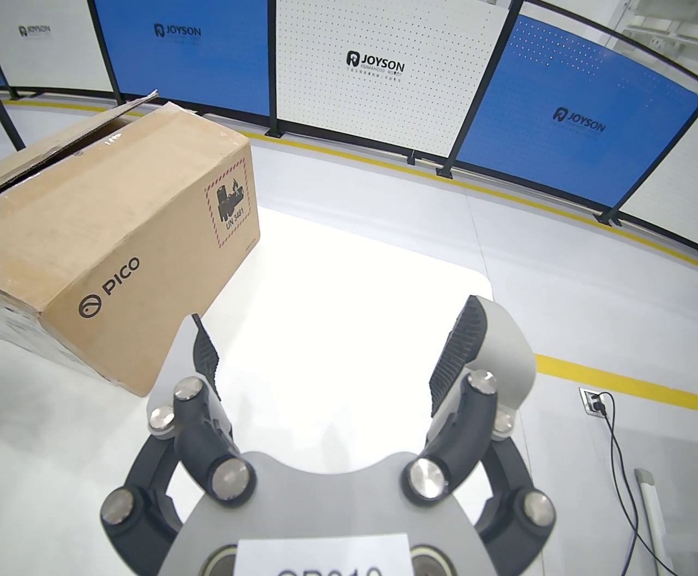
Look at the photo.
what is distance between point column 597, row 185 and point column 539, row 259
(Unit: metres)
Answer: about 1.18 metres
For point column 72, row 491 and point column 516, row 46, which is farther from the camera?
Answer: point column 516, row 46
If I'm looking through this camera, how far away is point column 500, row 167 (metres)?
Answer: about 2.13 metres
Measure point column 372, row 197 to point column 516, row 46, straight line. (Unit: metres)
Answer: about 1.37 metres
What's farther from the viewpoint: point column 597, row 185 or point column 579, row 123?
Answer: point column 597, row 185
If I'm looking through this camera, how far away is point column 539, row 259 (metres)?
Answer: about 1.66 metres
